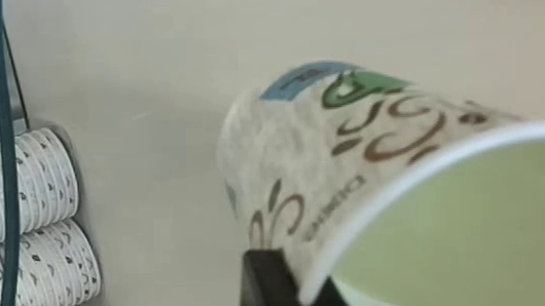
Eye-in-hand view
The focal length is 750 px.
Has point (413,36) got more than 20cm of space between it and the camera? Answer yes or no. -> Yes.
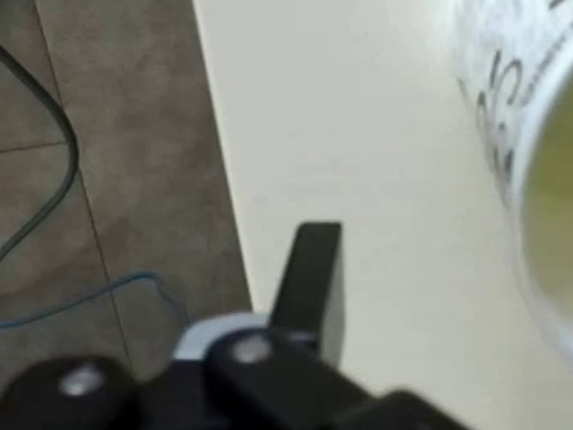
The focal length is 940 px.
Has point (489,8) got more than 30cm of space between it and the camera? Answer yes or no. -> No.
